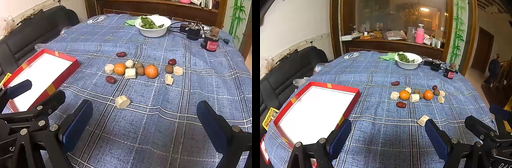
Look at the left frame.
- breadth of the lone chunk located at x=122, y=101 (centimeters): 2.9
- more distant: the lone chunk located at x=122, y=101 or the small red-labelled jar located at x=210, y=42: small red-labelled jar
